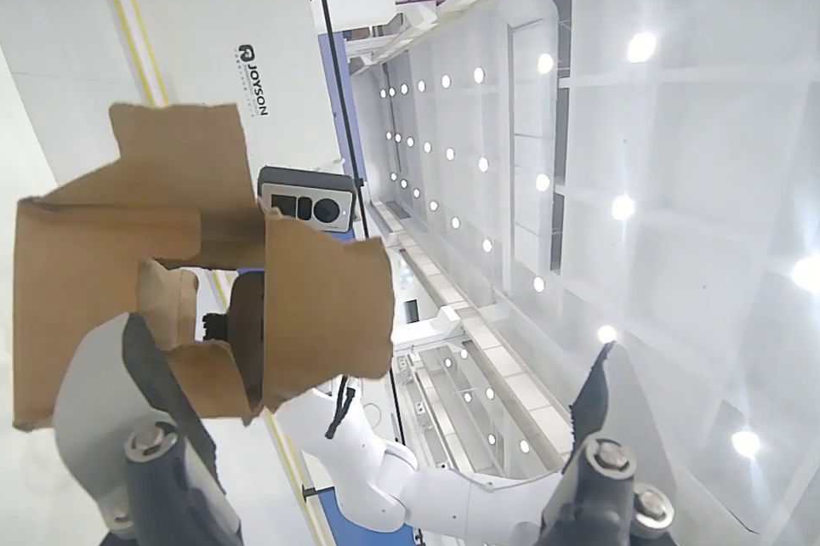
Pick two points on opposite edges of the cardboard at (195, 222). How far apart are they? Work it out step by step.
Real size ≈ 10.3 cm
Opposite edges: (189, 106), (206, 416)
Apparent size = √((206 − 189)² + (416 − 106)²) = 310 px
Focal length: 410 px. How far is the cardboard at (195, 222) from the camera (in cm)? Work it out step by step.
Depth = focal length × real size / apparent size = 410 × 10.3 / 310 = 13.6 cm
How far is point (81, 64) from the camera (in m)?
1.680
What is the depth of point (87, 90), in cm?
171.1
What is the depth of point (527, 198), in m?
6.121
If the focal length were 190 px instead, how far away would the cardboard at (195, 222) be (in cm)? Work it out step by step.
Depth = focal length × real size / apparent size = 190 × 10.3 / 310 = 6.3 cm
